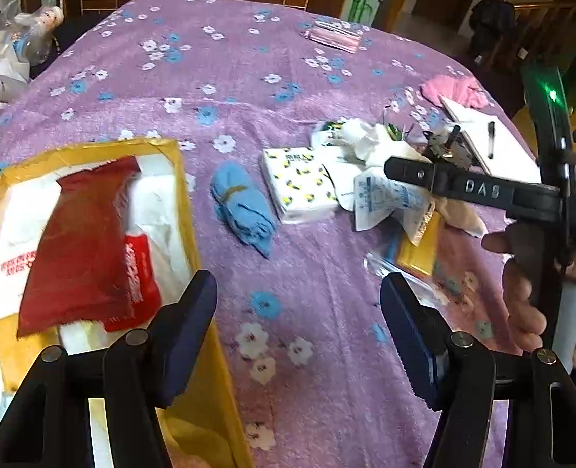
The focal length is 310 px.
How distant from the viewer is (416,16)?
3415 mm

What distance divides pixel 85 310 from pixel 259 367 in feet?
0.392

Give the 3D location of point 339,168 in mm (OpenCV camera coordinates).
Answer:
(49, -62, 292)

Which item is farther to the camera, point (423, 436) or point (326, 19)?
point (326, 19)

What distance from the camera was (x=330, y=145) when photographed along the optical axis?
1.028 ft

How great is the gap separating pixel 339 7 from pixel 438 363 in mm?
1323

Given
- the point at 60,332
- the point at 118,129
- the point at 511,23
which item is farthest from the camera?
the point at 511,23

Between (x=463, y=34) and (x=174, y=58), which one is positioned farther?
(x=463, y=34)

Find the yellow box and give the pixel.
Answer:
(188,196)

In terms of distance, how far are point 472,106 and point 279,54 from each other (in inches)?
15.43

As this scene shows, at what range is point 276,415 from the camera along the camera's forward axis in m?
0.185

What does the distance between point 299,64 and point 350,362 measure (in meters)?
0.418

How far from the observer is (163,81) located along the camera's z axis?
34.6 cm

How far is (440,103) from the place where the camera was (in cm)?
46.4

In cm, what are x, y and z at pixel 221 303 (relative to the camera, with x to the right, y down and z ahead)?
(-4.9, 5.1, 22.1)

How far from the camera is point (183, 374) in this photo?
0.080m

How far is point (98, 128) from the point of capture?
0.271 meters

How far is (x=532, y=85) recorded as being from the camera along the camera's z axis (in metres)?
0.129
